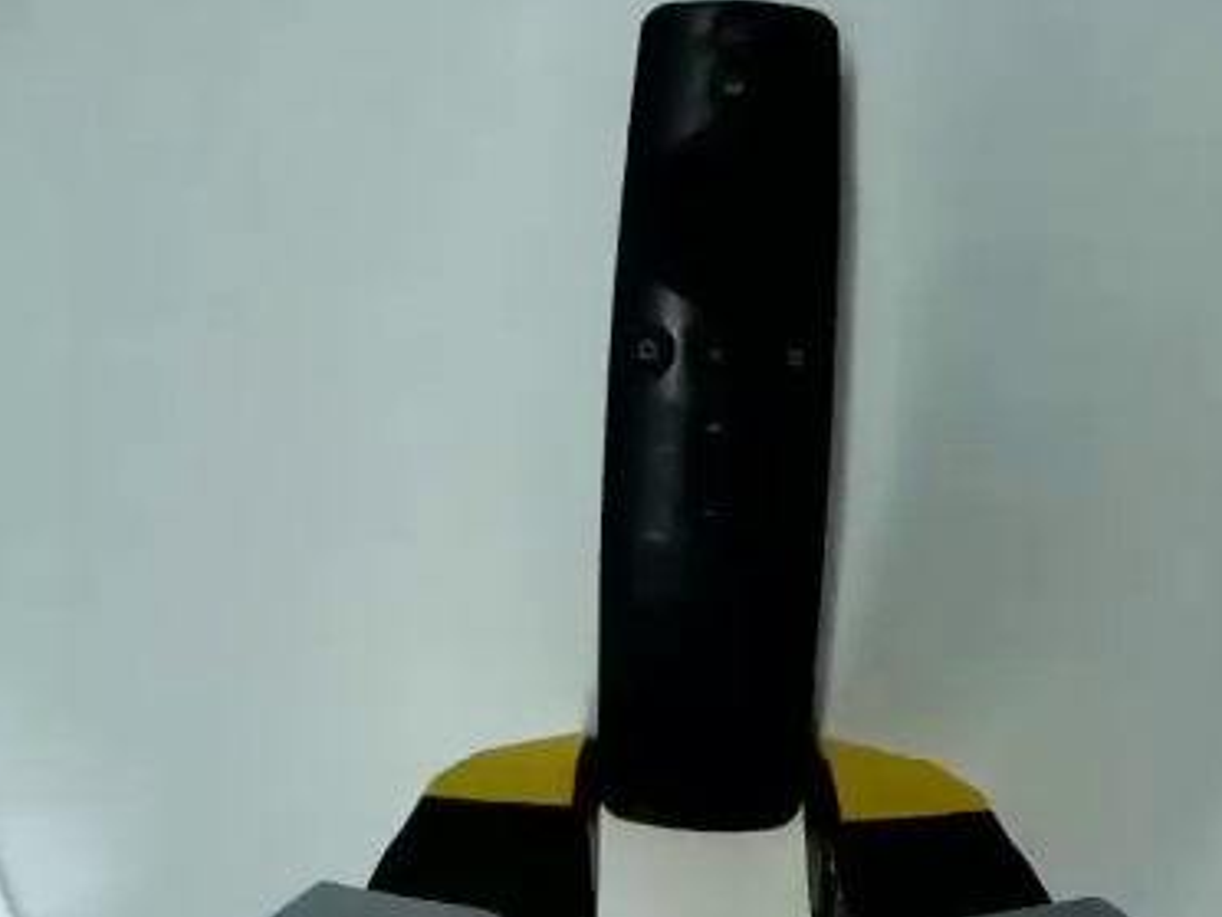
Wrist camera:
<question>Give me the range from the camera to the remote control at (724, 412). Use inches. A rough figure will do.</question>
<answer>4 in.</answer>
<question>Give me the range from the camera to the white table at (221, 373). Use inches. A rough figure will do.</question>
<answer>5 in.</answer>
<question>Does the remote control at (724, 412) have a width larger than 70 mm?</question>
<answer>No.</answer>
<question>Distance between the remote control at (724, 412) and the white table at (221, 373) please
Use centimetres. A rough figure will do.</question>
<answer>12 cm.</answer>
